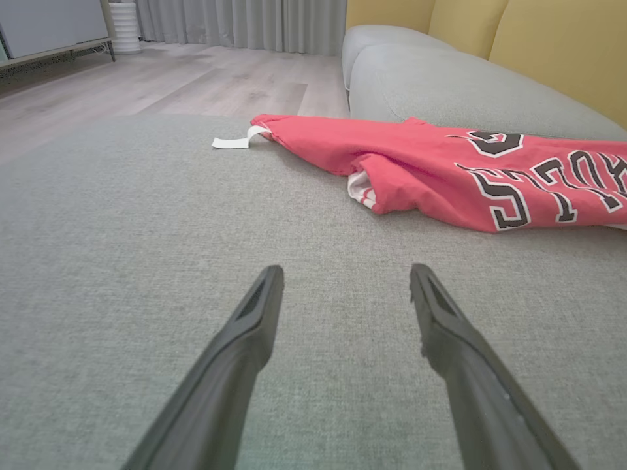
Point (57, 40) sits 196.0 cm from the camera.
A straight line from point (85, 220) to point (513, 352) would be 27.4 cm long.
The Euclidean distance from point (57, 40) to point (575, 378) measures 271.5 cm.
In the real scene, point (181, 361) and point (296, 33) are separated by 366.1 cm, point to point.
